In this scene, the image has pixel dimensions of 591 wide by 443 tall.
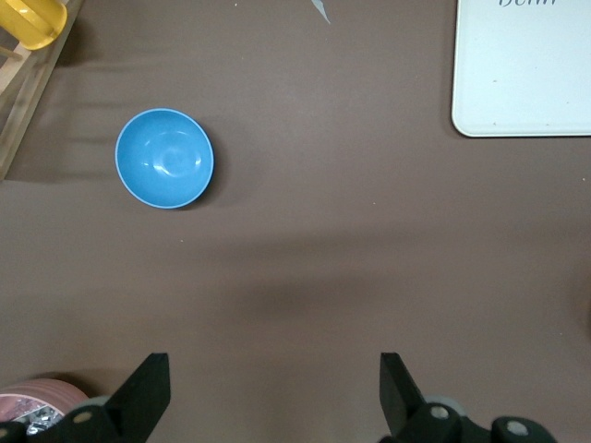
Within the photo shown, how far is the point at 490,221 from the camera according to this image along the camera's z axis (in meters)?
0.547

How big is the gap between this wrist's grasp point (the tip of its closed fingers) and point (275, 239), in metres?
0.392

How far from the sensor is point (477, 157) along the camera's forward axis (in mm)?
531

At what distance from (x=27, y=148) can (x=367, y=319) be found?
1.920ft

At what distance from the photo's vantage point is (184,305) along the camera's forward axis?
572 millimetres

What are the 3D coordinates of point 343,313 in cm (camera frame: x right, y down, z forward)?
(7.1, 14.0, 57.2)

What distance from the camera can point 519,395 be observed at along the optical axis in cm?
59.6

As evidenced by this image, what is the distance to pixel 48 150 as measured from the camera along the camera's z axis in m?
0.532

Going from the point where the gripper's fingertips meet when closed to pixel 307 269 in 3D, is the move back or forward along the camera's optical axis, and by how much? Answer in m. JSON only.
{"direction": "forward", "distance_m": 0.397}

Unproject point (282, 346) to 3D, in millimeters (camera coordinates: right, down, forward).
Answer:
(-27, 197, 582)

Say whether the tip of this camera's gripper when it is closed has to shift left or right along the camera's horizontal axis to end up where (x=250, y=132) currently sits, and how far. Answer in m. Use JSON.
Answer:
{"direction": "left", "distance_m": 0.060}

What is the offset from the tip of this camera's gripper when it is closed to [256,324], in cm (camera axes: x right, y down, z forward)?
(-5.8, 9.7, 41.2)

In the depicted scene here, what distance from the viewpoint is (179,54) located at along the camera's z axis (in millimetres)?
509

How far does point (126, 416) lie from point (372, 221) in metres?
0.469

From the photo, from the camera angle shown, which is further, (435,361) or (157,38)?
(435,361)

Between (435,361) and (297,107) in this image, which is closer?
(297,107)

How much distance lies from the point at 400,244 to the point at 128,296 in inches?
17.23

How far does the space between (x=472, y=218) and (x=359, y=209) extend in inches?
6.86

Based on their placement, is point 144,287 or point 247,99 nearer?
point 247,99

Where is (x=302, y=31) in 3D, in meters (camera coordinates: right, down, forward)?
(0.006, -0.274, 0.503)

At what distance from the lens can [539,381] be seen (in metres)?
0.592

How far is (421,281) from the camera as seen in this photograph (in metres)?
0.563

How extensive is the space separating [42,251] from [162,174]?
0.775 feet

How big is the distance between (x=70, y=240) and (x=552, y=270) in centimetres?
75.9

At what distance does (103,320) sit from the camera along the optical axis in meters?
0.577
